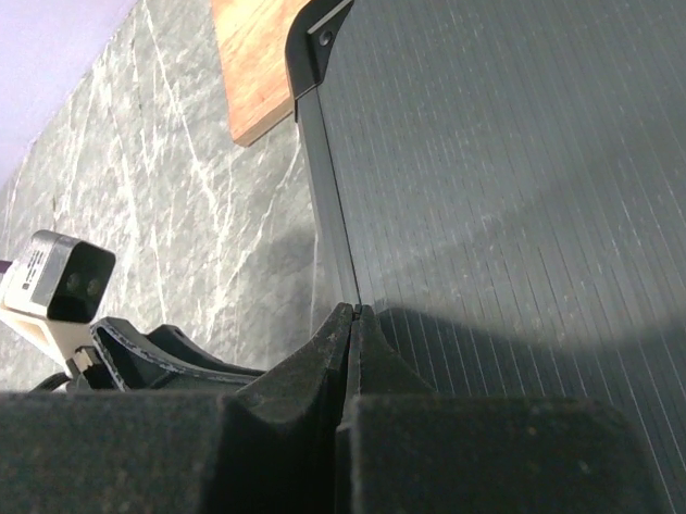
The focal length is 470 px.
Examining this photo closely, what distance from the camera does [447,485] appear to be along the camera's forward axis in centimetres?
2.9

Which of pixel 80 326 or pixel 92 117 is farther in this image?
pixel 92 117

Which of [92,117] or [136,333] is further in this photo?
[92,117]

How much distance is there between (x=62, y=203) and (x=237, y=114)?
37.0 centimetres

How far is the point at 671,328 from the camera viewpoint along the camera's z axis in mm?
98

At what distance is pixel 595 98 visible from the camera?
0.115 metres

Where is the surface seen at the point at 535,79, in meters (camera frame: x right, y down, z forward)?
(0.053, -0.049, 0.126)

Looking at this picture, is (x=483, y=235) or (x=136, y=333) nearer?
(x=483, y=235)

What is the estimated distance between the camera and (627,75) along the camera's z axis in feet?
0.362

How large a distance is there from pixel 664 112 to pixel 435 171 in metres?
0.061

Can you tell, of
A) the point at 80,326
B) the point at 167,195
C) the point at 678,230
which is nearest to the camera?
the point at 678,230

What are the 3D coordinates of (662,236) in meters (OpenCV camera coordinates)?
(0.072, -0.005, 0.101)

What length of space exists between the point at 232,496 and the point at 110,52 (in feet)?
2.123

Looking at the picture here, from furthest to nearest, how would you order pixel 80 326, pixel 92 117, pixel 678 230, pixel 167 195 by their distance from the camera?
pixel 92 117, pixel 167 195, pixel 80 326, pixel 678 230

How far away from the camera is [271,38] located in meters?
0.349

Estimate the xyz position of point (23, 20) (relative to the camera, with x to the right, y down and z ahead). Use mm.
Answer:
(-349, -259, 533)

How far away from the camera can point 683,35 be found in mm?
103

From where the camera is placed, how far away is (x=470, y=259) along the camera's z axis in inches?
5.19

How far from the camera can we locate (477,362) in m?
0.126

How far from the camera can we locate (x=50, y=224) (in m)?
0.631

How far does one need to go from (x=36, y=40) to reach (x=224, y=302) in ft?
1.407

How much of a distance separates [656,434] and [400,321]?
71mm

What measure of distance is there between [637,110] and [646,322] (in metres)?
0.050
